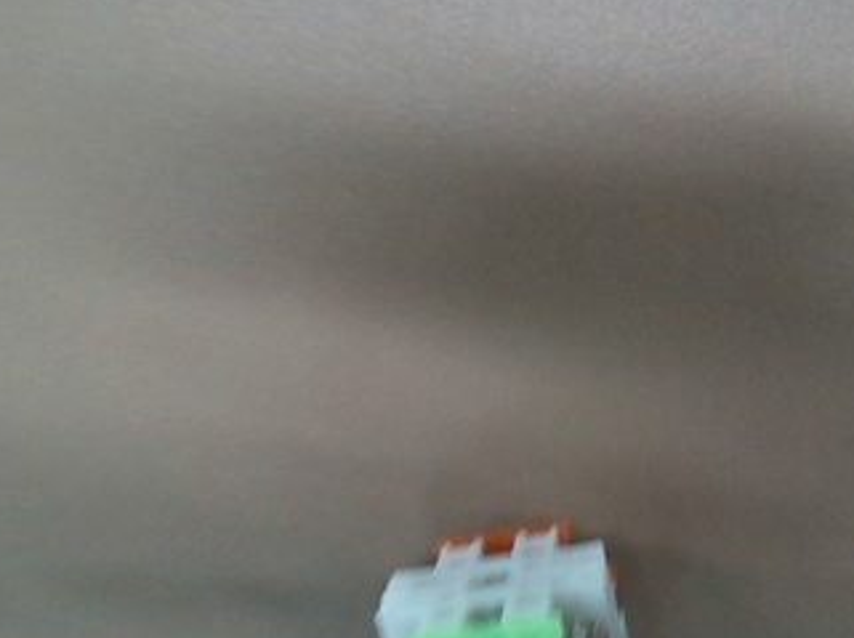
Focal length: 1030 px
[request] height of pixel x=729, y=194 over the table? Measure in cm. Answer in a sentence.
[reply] Pixel x=729, y=194 is 0.0 centimeters above the table.
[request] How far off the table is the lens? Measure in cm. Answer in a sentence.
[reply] The camera is 15.5 centimeters above the table.
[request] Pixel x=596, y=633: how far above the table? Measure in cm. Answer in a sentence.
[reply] Relative to the table, the height of pixel x=596, y=633 is 1.7 centimeters.
